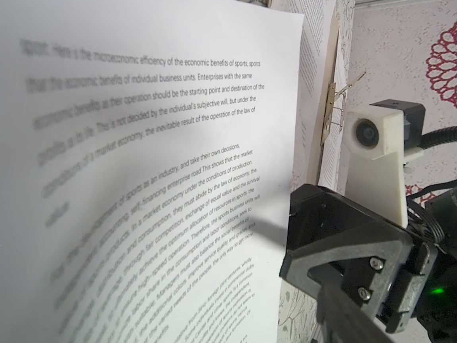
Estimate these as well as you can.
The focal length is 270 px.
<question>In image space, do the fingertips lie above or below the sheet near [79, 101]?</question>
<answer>below</answer>
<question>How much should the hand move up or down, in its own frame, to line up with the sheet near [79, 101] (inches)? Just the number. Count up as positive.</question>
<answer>2.5</answer>
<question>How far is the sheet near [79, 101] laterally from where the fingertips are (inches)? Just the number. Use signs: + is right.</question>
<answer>-1.7</answer>
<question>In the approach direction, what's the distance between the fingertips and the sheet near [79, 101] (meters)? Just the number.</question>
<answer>0.020</answer>
